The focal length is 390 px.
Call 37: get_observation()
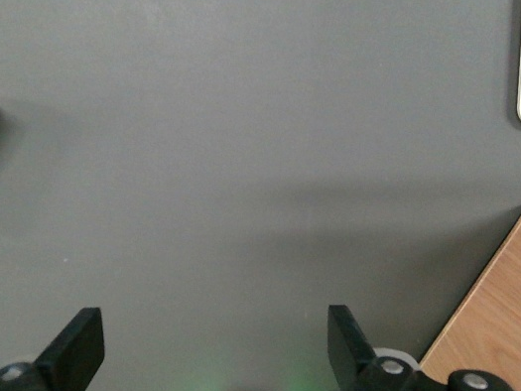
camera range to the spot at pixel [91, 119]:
52.7 cm
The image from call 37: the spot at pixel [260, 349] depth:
63.8 cm
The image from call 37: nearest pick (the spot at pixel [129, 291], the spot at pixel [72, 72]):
the spot at pixel [72, 72]
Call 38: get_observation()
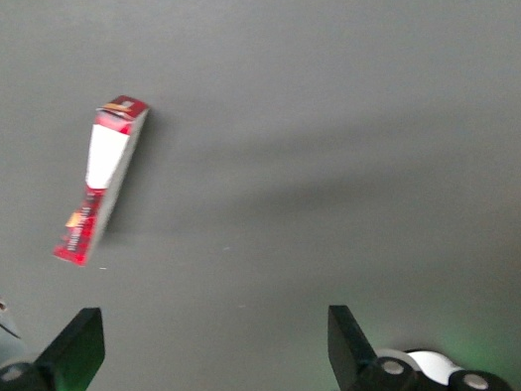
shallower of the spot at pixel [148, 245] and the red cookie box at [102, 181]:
the red cookie box at [102, 181]
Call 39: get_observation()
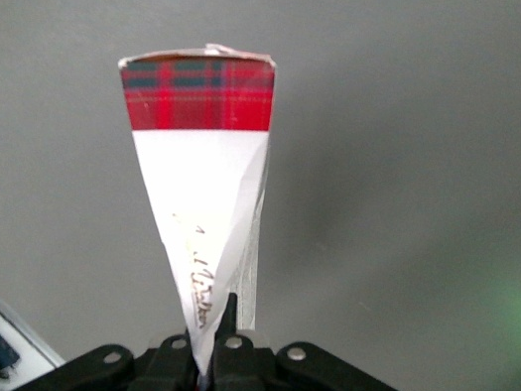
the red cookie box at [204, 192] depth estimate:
12.1 cm
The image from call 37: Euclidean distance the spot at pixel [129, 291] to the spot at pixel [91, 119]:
27.5 cm
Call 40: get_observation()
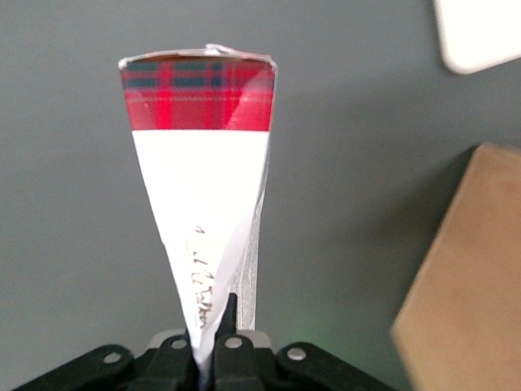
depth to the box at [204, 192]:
12.0 cm
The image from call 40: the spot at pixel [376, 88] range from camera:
53.6 cm
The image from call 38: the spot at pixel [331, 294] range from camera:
65.0 cm
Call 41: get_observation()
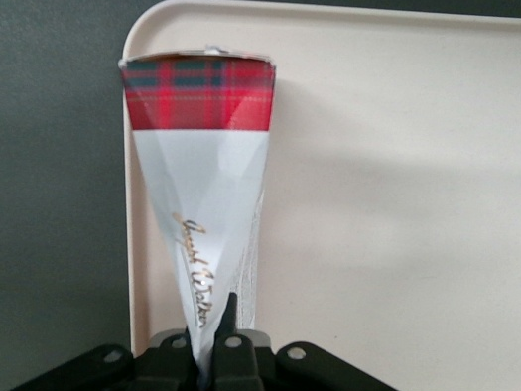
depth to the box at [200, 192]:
11.7 cm
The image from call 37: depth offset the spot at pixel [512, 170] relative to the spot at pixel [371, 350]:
44.1 cm
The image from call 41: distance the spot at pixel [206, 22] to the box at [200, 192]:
13.4 cm
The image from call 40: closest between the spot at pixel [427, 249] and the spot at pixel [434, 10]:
the spot at pixel [434, 10]
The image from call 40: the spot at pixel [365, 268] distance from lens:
65.5 cm
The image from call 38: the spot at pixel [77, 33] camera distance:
48.4 cm
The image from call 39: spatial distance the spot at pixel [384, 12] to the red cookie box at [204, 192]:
37.9 cm
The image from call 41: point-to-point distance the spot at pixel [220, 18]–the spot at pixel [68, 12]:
8.3 cm
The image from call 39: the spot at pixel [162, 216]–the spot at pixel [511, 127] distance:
48.3 cm
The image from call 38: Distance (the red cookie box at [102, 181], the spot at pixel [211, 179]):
16.2 cm
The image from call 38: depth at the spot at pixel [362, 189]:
58.5 cm
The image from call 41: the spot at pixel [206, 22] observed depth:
21.0 cm
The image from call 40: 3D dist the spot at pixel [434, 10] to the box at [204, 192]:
50.7 cm
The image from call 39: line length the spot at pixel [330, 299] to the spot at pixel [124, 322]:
28.2 cm
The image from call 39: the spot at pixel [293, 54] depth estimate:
41.8 cm
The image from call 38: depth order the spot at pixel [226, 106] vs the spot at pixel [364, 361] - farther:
the spot at pixel [226, 106]
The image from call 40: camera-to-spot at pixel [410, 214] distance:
61.4 cm
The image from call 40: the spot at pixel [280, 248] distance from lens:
63.9 cm
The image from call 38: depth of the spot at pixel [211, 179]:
56.6 cm
